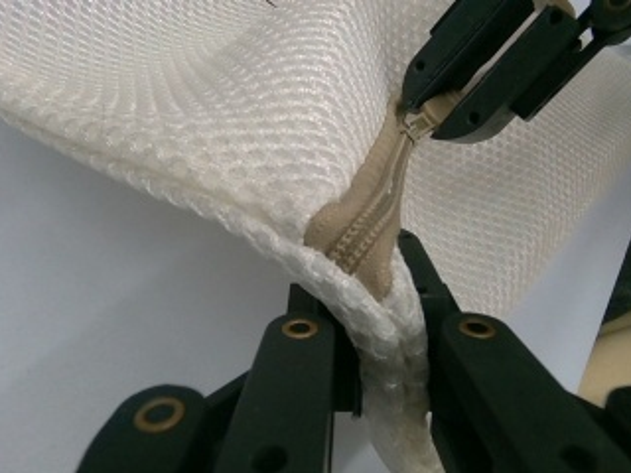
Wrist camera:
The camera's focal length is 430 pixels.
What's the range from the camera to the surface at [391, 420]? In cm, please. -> 8.0
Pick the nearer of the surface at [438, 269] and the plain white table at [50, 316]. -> plain white table at [50, 316]
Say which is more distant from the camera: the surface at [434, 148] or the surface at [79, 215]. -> surface at [434, 148]
